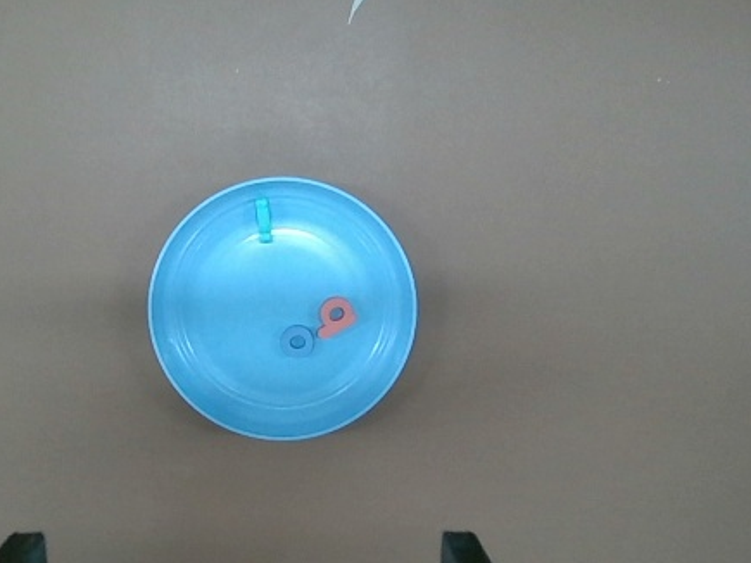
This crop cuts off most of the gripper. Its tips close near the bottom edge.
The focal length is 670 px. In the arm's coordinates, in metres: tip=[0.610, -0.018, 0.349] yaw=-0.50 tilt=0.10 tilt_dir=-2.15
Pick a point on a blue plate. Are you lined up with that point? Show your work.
Blue plate: pixel (280, 290)
Spot straight below the gripper: (279, 287)
Error right in the image ≈ 0.001 m
Error up in the image ≈ -0.003 m
Image right, in the arm's axes = (cos(yaw), sin(yaw)) = (cos(-0.50), sin(-0.50)) = (0.878, -0.479)
Image up, in the arm's axes = (-sin(yaw), cos(yaw)) = (0.479, 0.878)
Move = error right × image right + error up × image up = 0.001 × (0.878, -0.479) + (-0.003) × (0.479, 0.878) = (-0.001, -0.003) m
New position = tip + move = (0.610, -0.018) + (-0.001, -0.003) = (0.609, -0.021) m
Distance to move = √((-0.001)² + (-0.003)²) = 0.003 m
Lined up (within 0.02 m)? 0.003 < 0.02, so yes
